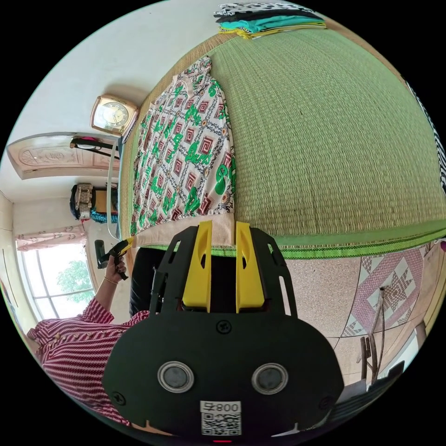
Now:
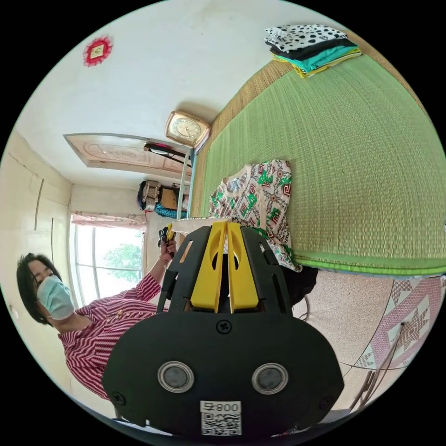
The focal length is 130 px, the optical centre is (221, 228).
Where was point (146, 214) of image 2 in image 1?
[83, 223]
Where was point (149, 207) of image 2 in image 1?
[84, 215]
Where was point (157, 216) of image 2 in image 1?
[95, 223]
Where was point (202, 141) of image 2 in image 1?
[129, 126]
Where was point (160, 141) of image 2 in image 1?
[86, 134]
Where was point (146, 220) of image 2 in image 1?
[84, 231]
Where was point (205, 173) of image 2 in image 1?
[130, 161]
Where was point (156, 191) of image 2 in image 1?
[89, 194]
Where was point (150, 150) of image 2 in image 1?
[76, 146]
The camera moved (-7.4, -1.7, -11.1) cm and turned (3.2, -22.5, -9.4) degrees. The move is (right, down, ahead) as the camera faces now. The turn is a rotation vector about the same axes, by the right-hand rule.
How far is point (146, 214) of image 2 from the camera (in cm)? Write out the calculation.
In image 1: (83, 223)
Lens distortion: too large to triangulate
Depth: about 236.5 cm
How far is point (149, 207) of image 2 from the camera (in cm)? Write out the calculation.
In image 1: (84, 215)
Lens distortion: too large to triangulate
Depth: about 196.4 cm
